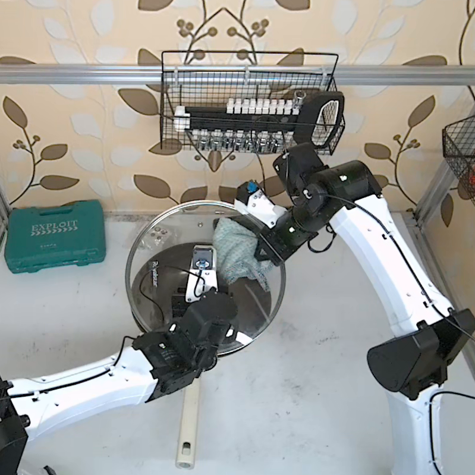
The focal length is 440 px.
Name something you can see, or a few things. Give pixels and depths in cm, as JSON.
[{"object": "frying pan cream handle", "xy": [191, 400], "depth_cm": 78.9}, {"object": "green tool case", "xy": [73, 231], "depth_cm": 112.5}, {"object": "black socket holder tool", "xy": [310, 120], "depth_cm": 85.1}]
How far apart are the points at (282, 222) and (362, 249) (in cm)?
16.6
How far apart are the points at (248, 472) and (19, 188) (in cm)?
91.4
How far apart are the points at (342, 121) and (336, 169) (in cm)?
31.0
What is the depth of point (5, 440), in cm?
41.5
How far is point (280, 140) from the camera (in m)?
0.901
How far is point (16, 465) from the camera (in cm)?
43.9
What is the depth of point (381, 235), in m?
0.562
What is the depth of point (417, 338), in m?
0.511
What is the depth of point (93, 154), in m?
1.106
